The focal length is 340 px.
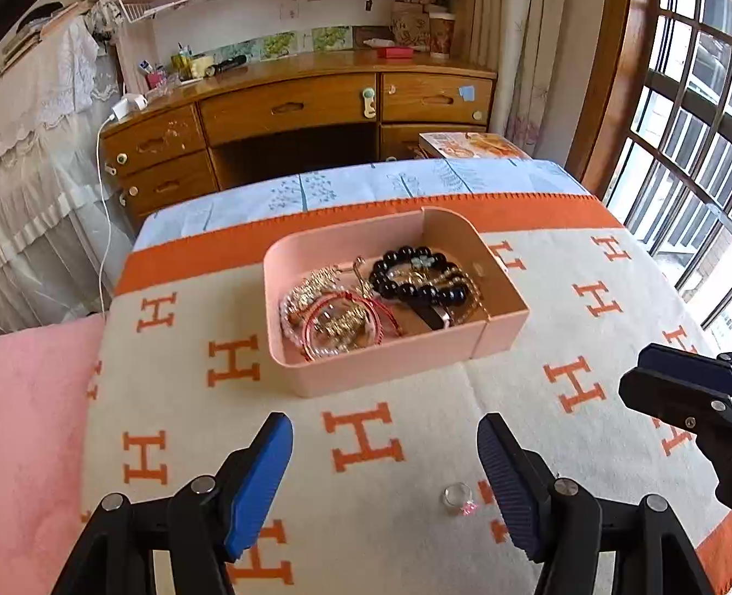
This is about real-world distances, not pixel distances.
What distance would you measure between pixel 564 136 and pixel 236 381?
3.236 feet

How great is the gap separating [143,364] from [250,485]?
248 millimetres

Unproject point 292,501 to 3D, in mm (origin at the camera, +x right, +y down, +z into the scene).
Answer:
(-49, 128, 181)

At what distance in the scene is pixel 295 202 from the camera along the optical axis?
0.397 meters

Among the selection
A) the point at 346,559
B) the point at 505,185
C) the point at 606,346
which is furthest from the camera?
the point at 505,185

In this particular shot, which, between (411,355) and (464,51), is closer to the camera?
(411,355)

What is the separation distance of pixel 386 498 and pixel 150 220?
469 mm

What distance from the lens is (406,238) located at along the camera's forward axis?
1.018 ft

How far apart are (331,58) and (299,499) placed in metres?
1.147

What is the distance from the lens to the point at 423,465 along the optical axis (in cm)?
19.5

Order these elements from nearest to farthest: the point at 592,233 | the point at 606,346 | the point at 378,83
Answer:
the point at 606,346 → the point at 592,233 → the point at 378,83

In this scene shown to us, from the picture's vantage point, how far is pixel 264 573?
148 millimetres

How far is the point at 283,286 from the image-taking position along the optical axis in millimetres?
295

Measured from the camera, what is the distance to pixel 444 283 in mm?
278

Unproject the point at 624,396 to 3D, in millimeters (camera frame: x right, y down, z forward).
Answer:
(111, 39, 108)

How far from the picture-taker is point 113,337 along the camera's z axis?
274 mm

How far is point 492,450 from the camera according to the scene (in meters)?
0.096

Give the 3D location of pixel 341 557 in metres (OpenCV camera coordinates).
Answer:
(-0.017, 0.154, 0.157)

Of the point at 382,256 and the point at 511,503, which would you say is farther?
the point at 382,256

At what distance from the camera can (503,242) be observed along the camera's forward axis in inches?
13.24

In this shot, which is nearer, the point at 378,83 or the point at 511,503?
the point at 511,503

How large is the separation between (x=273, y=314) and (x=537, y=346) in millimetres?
212

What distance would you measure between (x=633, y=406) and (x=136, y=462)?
1.049 ft
